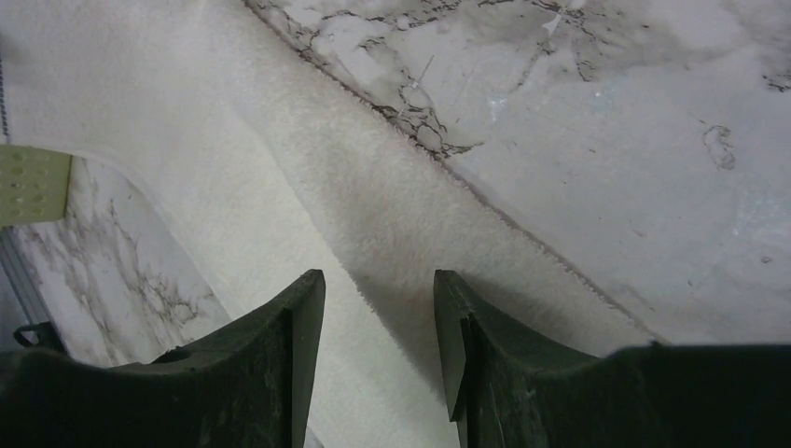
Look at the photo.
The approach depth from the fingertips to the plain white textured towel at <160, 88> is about 15.2 centimetres.
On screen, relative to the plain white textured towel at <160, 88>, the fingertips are lower.
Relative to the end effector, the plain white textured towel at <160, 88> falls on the left.
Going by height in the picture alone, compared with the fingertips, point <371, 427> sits lower.
